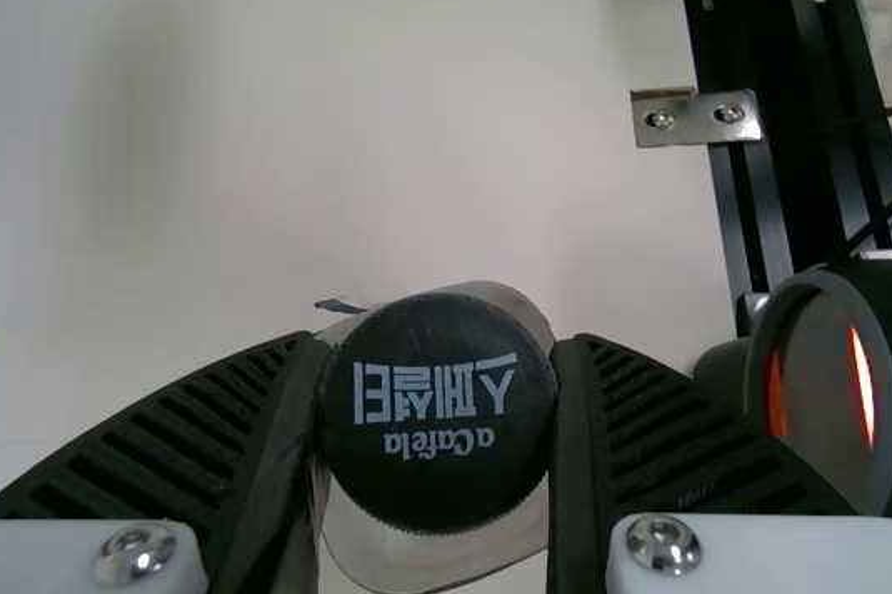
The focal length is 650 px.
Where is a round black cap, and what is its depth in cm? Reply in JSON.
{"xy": [440, 389], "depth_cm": 10.6}
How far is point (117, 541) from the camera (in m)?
0.066
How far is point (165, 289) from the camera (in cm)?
36.6
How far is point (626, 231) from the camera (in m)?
0.357
